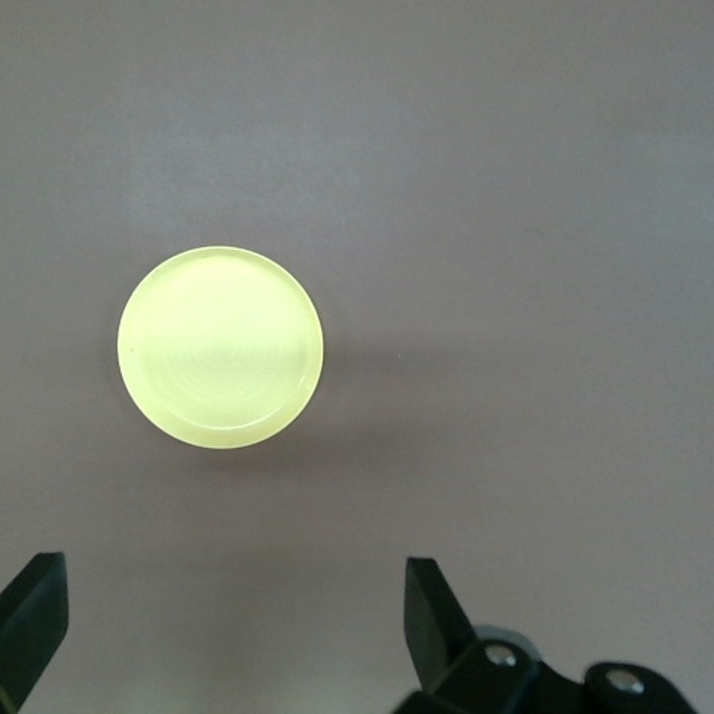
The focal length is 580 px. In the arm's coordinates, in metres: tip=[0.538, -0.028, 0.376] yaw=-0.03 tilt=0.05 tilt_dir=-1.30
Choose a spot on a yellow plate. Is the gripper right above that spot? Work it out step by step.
Yellow plate: at (220, 350)
Spot straight below the gripper: (257, 358)
Error right in the image ≈ -0.034 m
Error up in the image ≈ 0.008 m
Image right, in the arm's axes = (cos(yaw), sin(yaw)) = (cos(-0.03), sin(-0.03)) = (1.000, -0.030)
Image up, in the arm's axes = (-sin(yaw), cos(yaw)) = (0.030, 1.000)
Move = error right × image right + error up × image up = -0.034 × (1.000, -0.030) + 0.008 × (0.030, 1.000) = (-0.034, 0.009) m
Target = tip + move = (0.538, -0.028) + (-0.034, 0.009) = (0.504, -0.019) m
Distance to move = √((-0.034)² + 0.009²) = 0.035 m
Lined up (within 0.02 m)? 0.035 ≥ 0.02, so no
